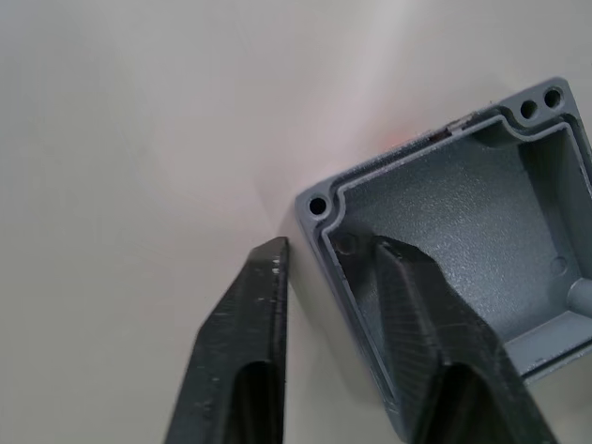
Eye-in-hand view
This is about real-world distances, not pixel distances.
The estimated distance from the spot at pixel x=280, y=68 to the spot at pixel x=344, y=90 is 0.019 m.
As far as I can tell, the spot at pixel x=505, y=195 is 0.100 m from the camera.
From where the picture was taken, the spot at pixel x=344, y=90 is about 0.102 m away.
